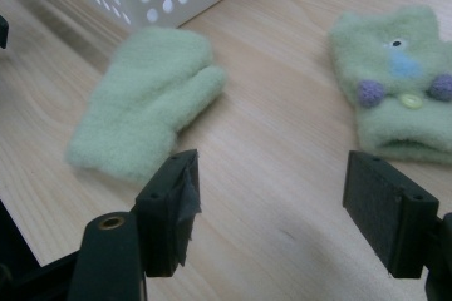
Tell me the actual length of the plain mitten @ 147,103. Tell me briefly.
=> close to 109 mm
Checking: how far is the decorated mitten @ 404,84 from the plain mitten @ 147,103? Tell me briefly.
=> Somewhere around 149 mm.
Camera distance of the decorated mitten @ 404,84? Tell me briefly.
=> About 156 mm.
